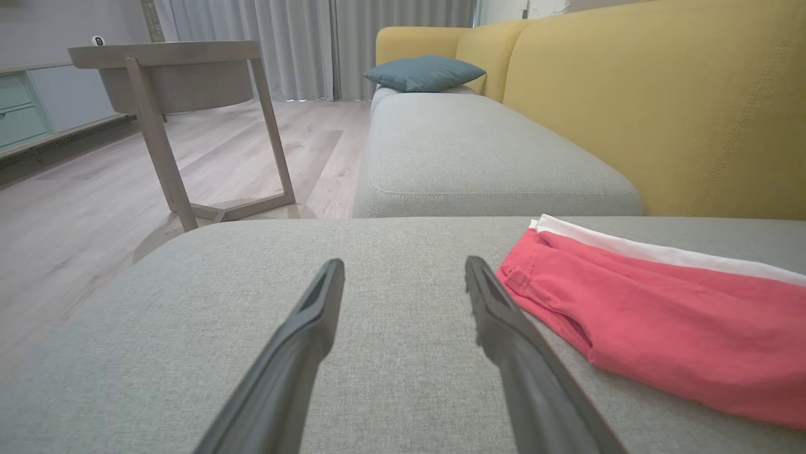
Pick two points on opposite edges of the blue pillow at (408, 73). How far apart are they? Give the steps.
True size ≈ 64.2 cm
Opposite edges: (365, 73), (485, 73)
Apparent size = 485 − 365 = 120 px
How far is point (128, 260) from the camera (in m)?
0.91
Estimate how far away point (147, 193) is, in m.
1.32
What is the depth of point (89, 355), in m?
0.22
